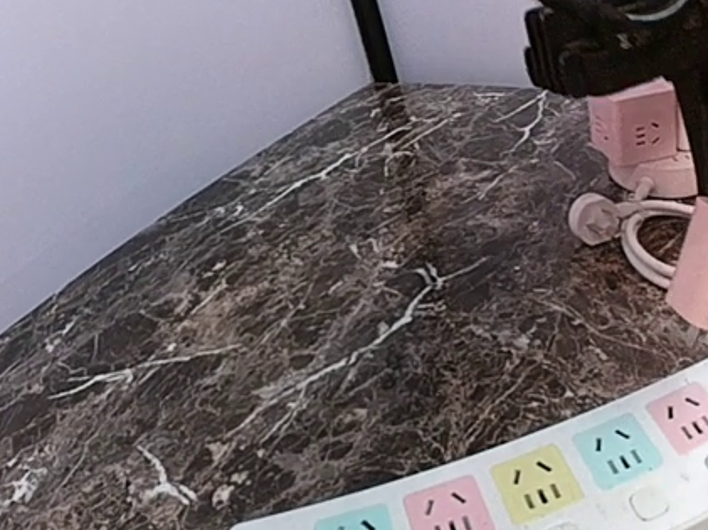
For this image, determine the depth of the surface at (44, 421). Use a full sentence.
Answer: The surface at (44, 421) appears at a camera distance of 39.2 cm.
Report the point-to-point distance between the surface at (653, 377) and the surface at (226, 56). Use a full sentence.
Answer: The vector from the surface at (653, 377) to the surface at (226, 56) has a length of 63.1 cm.
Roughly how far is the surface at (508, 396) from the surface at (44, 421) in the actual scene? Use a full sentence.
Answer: The straight-line distance between the surface at (508, 396) and the surface at (44, 421) is 34.0 cm.
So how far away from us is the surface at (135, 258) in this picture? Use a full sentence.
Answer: From the lens, the surface at (135, 258) is about 57.9 cm away.
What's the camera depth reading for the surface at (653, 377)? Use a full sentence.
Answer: In this image, the depth of the surface at (653, 377) is roughly 29.9 cm.
